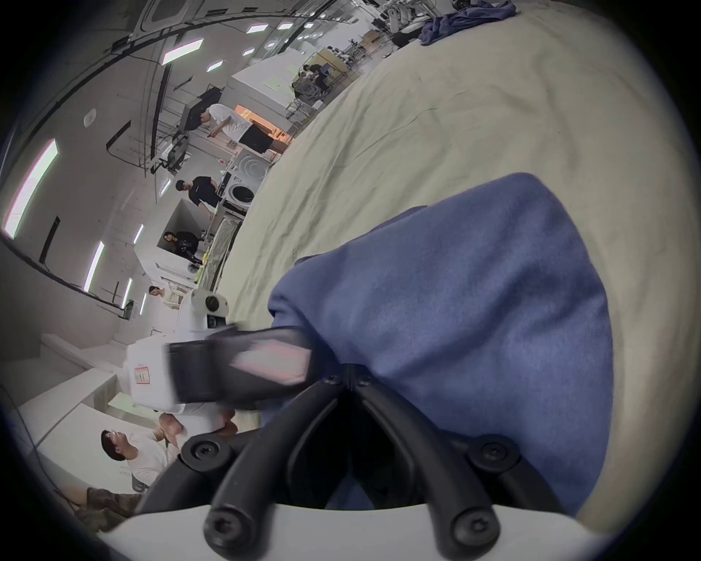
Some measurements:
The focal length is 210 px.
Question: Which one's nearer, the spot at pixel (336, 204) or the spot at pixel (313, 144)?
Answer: The spot at pixel (336, 204)

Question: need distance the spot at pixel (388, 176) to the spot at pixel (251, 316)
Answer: 289 millimetres

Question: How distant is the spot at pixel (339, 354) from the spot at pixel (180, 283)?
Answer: 7097 millimetres

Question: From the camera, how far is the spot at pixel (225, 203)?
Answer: 2748 millimetres

